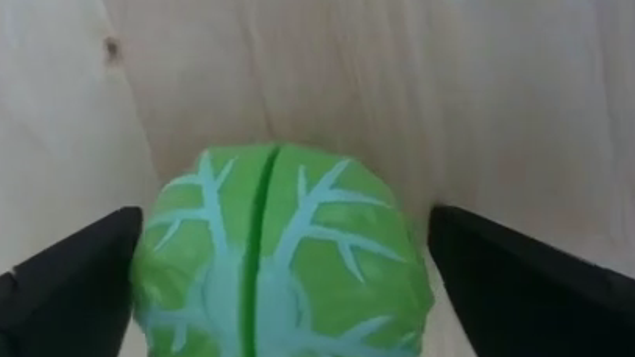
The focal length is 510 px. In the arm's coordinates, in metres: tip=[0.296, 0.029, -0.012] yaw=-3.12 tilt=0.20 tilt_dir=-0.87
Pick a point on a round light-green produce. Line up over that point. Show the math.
Round light-green produce: at (284, 281)
Spot straight below the gripper: (295, 233)
Offset right in the image ≈ -0.001 m
Offset up in the image ≈ 0.006 m (as if seen from straight overhead; perspective puts the point's pixel below the landing spot)
Image right, in the arm's axes = (cos(yaw), sin(yaw)) = (cos(-3.12), sin(-3.12)) = (-1.000, -0.022)
Image up, in the arm's axes = (-sin(yaw), cos(yaw)) = (0.022, -1.000)
Move = offset right · image right + offset up · image up = -0.001 · (-1.000, -0.022) + 0.006 · (0.022, -1.000) = (0.001, -0.006) m
Goal = tip + move = (0.296, 0.029) + (0.001, -0.006) = (0.297, 0.023) m
Distance to move = √(0.001² + (-0.006)²) = 0.006 m
Lined up before the move (within 0.02 m)? 0.006 < 0.02, so yes
